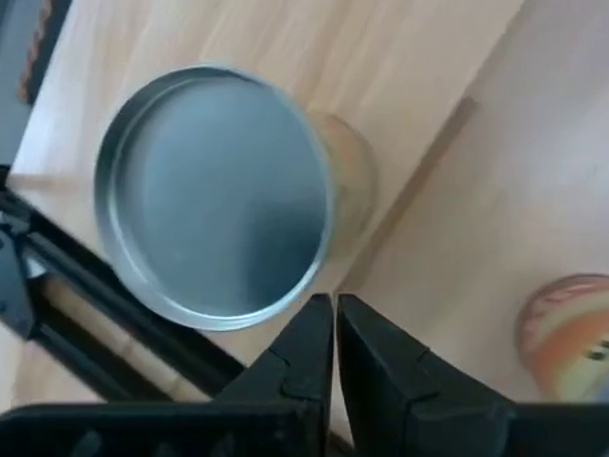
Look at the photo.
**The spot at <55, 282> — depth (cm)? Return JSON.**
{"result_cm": 30.0}

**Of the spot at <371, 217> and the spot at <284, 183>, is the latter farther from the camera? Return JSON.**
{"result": false}

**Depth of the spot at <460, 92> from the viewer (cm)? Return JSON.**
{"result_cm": 18.5}

